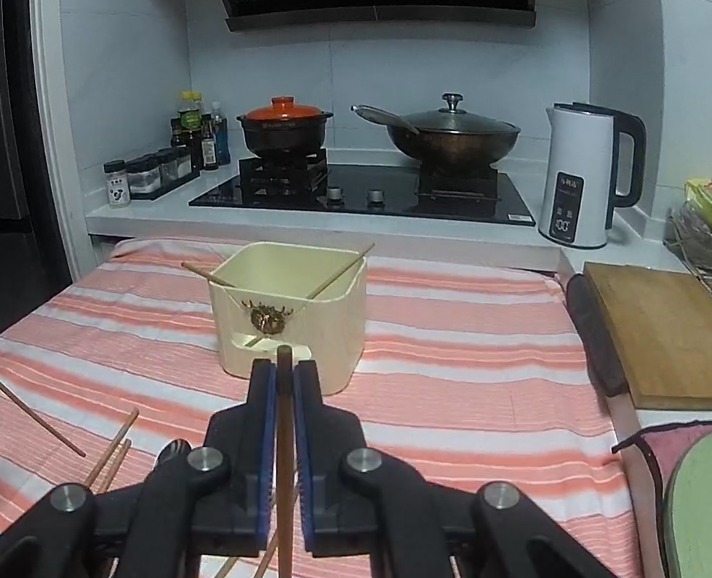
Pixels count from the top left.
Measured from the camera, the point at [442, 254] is 781 millimeters away.
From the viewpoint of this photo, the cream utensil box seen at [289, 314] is 451 millimeters away.
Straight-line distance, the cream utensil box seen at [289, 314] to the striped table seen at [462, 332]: 269 millimeters.
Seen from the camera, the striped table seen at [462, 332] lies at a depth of 606 millimeters.
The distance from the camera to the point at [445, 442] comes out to 429 millimeters.
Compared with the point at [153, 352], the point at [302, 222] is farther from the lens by 291 millimeters.
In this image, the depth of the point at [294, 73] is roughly 1231 millimeters.
